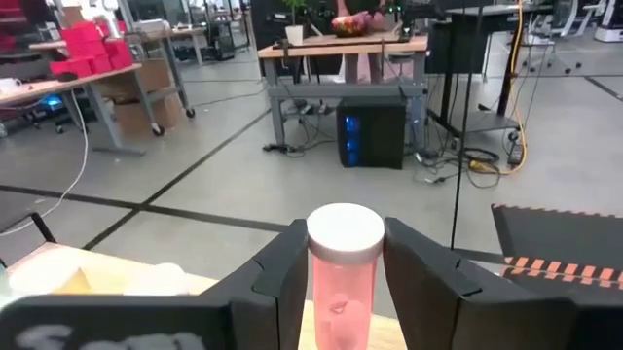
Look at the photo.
For the pink medicine bottle at (343, 282) versus pixel (486, 285), the deeper object is the pink medicine bottle at (343, 282).
The white cap at (343, 238) lies at roughly 0.10 metres from the camera.
The scene depth at pixel (110, 334) is 0.04 metres.
From where the picture was taken, pixel (594, 40) is about 4.87 metres away.
